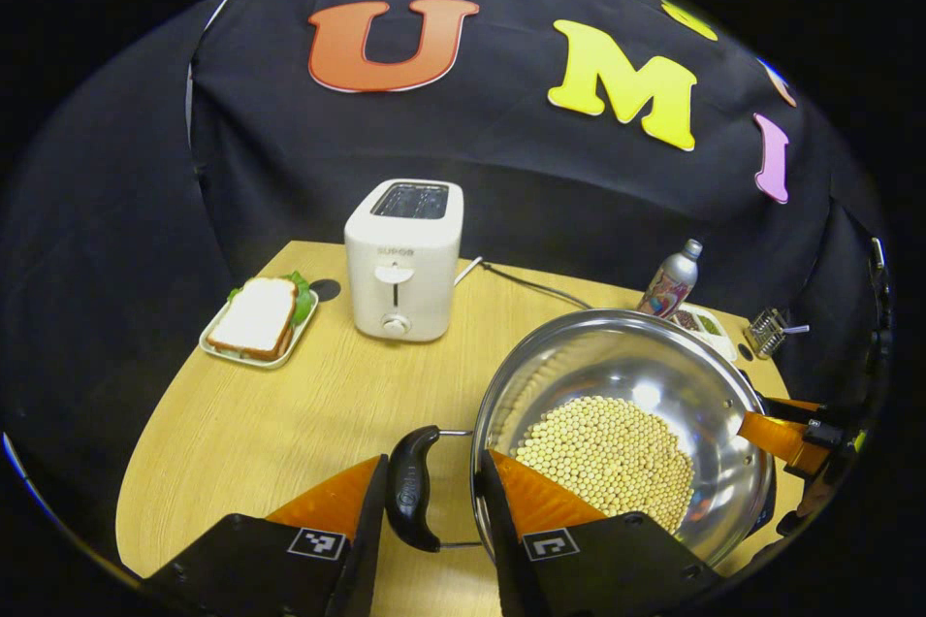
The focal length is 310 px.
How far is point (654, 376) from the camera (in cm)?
23.4
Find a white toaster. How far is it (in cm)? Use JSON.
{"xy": [403, 258], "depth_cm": 29.1}
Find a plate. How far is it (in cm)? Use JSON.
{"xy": [245, 360], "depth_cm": 31.6}
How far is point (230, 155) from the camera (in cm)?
43.7
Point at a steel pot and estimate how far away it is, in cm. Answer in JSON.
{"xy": [651, 360], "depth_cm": 23.1}
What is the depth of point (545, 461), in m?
0.203
